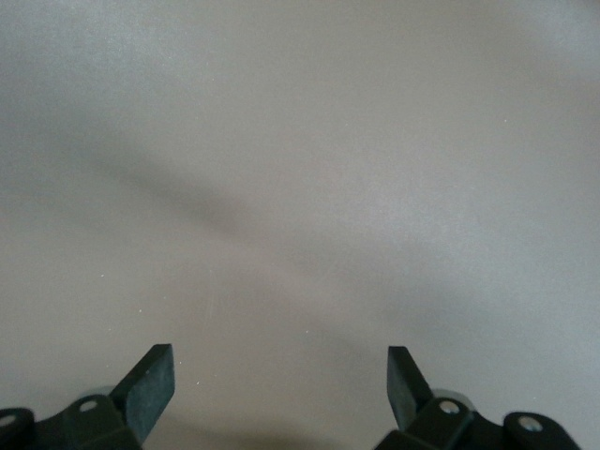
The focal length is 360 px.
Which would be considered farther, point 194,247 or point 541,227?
point 541,227

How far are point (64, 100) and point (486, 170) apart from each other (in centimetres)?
34.4

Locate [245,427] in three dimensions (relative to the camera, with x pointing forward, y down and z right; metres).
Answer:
(0.345, 0.189, -0.055)

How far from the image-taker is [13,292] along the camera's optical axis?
0.963ft

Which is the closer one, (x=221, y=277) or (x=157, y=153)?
(x=157, y=153)

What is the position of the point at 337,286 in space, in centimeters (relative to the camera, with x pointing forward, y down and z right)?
(32.4, 5.1, 3.1)

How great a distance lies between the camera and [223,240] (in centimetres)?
30.4

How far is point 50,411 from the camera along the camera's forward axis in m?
0.32

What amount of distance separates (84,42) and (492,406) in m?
0.49

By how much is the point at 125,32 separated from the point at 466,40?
26.3cm

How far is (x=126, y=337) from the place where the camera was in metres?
0.31

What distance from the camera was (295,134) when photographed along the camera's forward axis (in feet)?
0.96

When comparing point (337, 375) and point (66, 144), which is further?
point (337, 375)

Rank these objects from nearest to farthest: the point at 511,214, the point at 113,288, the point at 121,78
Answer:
the point at 121,78 → the point at 113,288 → the point at 511,214

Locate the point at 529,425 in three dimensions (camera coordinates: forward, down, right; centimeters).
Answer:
(9.4, 5.1, 5.9)

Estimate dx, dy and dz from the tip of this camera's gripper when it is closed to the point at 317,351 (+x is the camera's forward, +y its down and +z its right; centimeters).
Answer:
(17.1, 5.1, 2.4)

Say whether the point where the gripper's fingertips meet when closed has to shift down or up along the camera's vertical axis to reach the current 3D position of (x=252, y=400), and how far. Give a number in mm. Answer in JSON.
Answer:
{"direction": "down", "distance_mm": 99}

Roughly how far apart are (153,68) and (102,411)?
0.24 m

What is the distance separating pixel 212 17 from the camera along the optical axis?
0.27 metres

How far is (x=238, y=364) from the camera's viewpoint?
32.9cm

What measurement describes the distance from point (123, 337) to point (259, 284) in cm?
12.6

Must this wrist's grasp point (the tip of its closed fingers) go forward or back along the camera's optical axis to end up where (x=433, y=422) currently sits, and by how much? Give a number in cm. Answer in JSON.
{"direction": "back", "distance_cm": 6.6}

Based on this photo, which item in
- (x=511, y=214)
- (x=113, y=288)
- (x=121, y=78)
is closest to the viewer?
(x=121, y=78)

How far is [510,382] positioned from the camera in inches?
14.48

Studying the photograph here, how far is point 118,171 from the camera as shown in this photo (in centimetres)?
28.3

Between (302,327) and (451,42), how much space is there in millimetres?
270

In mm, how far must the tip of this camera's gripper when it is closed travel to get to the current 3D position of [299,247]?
155
